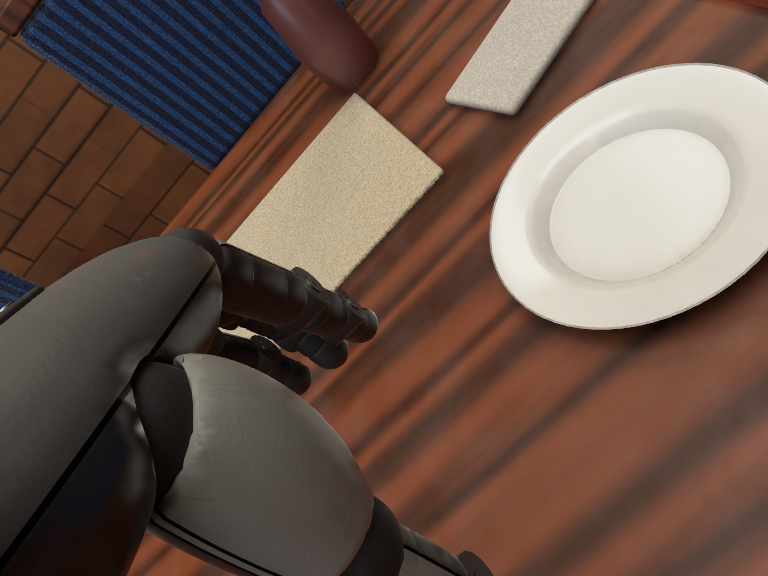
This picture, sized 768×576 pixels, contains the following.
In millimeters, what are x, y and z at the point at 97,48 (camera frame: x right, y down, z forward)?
(-660, -551, 1347)

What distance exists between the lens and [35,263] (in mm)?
2175

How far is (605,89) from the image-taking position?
15.39 inches

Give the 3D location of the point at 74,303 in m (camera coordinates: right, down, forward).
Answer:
(-0.041, 0.002, 0.078)

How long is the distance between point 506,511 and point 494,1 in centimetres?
46.5

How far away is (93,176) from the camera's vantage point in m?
2.082

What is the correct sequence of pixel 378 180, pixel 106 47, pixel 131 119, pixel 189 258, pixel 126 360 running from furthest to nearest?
pixel 131 119 > pixel 106 47 > pixel 378 180 > pixel 189 258 > pixel 126 360

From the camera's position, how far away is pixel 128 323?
0.256 ft

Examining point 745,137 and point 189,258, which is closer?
point 189,258

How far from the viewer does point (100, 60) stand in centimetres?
136.3

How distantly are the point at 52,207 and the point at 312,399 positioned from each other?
2.002m

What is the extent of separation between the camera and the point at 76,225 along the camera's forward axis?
215.5cm

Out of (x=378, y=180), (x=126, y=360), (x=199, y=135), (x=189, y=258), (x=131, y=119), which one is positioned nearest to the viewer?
(x=126, y=360)

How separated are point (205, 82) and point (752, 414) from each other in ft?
4.836

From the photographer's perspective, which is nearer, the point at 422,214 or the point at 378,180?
the point at 422,214

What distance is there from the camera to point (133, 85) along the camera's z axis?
55.83 inches

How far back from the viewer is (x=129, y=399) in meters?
0.069

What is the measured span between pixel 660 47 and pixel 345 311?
0.357 m

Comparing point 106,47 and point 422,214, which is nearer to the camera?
point 422,214

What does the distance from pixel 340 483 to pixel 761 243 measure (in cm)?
27.7

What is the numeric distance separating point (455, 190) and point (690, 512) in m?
0.288

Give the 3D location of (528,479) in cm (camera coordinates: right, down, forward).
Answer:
(8.0, 10.7, 32.6)

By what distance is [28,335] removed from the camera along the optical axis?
0.069 meters
